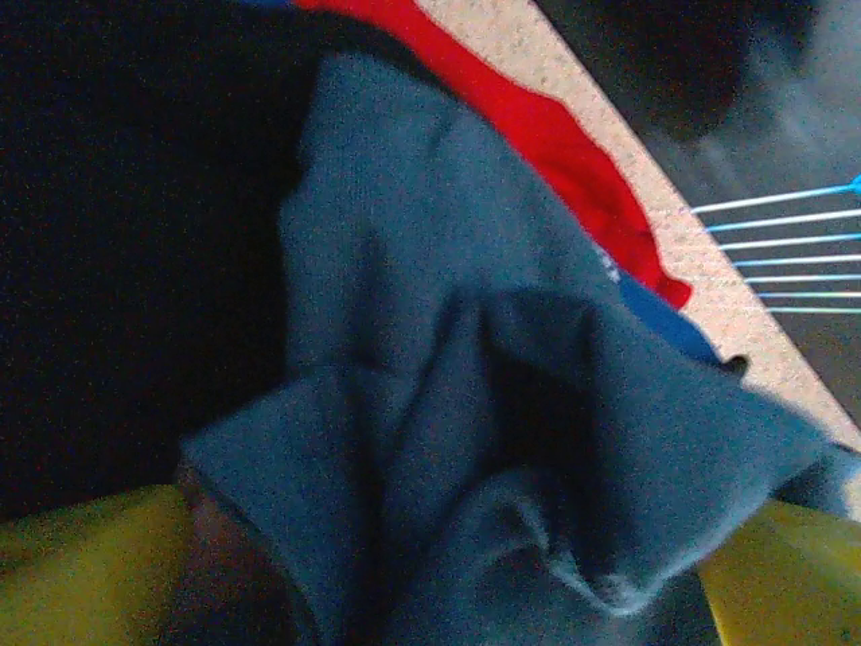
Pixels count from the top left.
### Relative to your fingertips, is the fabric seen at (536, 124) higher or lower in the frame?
higher

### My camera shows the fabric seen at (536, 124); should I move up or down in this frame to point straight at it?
up

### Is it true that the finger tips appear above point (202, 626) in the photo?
yes

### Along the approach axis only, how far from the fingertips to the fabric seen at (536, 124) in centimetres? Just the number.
16.8

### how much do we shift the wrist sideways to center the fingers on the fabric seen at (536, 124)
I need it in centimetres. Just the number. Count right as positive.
4.0

